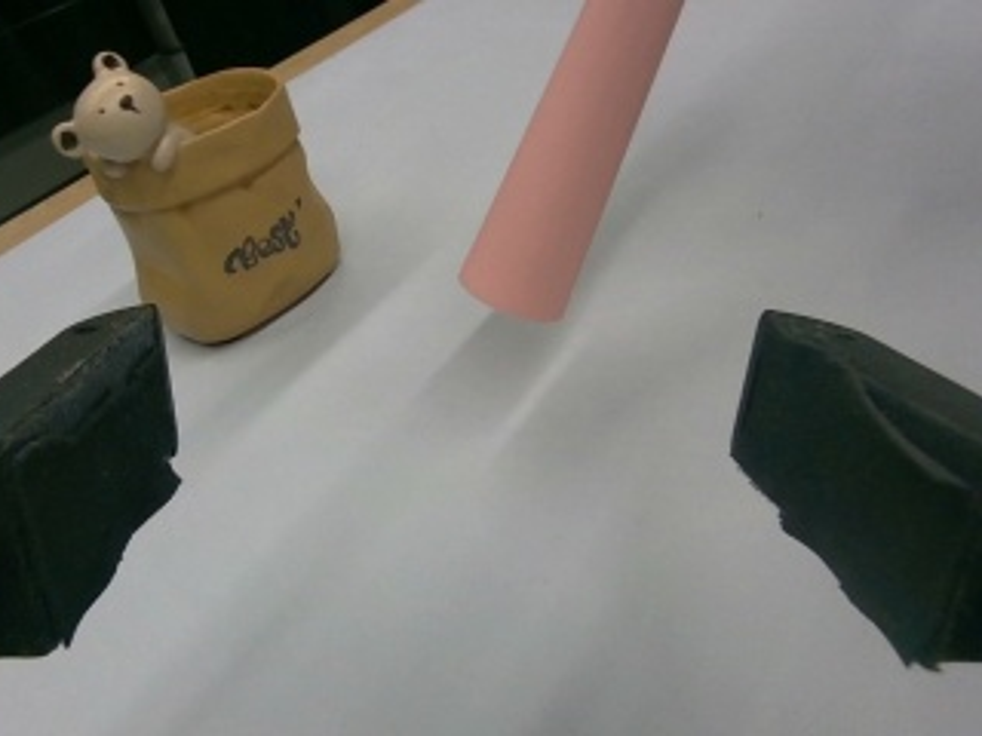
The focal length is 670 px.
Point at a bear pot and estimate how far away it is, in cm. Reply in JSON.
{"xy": [234, 237], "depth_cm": 23.8}
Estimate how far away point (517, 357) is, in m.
0.223
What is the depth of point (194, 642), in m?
0.173
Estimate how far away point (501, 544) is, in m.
0.174
